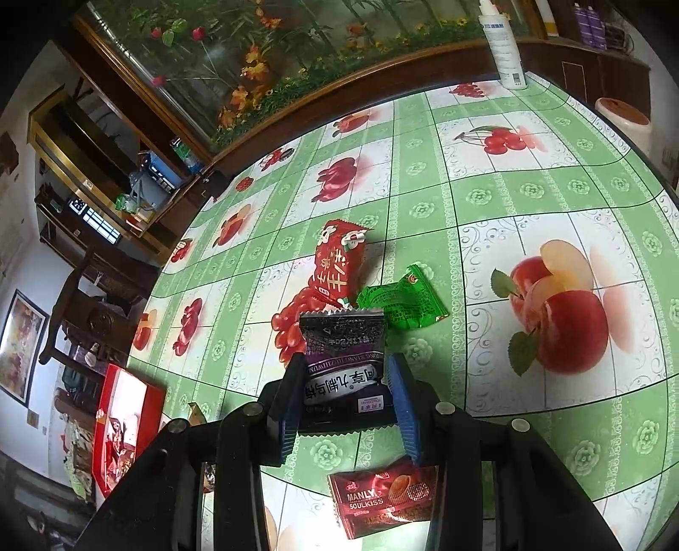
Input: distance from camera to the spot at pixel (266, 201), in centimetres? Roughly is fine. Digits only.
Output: 38
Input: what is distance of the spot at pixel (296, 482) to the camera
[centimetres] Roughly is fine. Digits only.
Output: 14
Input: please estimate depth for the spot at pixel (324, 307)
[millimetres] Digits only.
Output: 206
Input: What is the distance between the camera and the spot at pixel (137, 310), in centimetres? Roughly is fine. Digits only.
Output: 308
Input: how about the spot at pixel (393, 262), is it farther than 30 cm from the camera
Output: no
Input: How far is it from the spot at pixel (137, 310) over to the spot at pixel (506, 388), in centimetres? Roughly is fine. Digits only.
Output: 445
